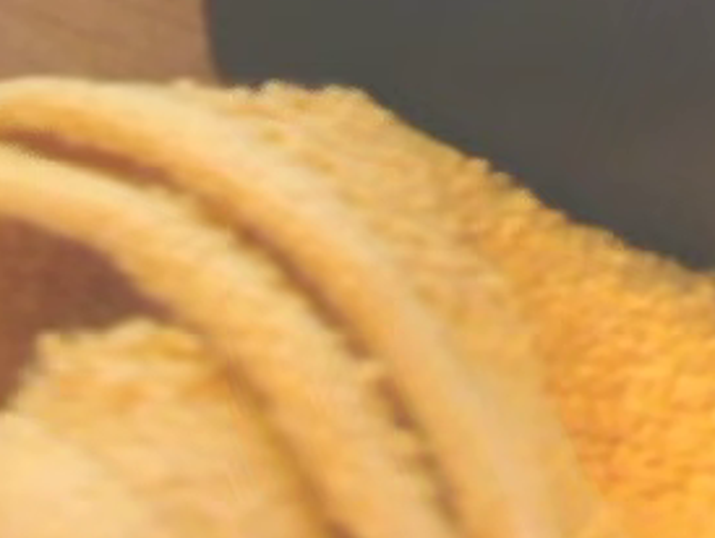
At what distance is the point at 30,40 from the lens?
0.16 metres

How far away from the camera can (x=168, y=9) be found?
172mm

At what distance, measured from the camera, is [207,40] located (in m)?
0.17

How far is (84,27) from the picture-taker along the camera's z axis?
165 mm
